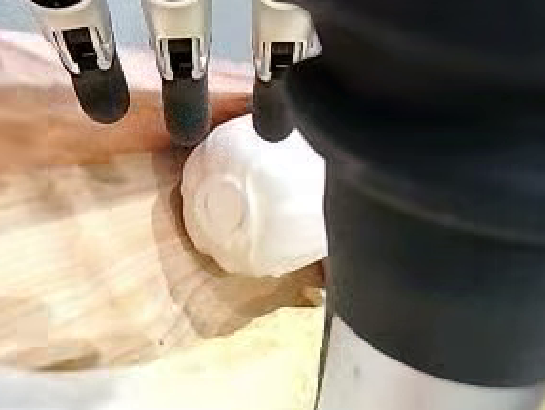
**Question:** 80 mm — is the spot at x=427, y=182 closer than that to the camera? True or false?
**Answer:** True

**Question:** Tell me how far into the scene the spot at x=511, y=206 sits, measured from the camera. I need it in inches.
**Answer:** Its depth is about 2 in.

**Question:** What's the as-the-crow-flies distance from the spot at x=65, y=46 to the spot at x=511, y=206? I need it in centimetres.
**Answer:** They're about 13 cm apart.

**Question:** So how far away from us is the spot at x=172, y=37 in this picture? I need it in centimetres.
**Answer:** Around 16 cm.

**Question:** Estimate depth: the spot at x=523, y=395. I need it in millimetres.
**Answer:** Roughly 71 mm from the viewpoint.

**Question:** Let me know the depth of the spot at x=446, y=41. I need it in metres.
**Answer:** Roughly 0.05 m.

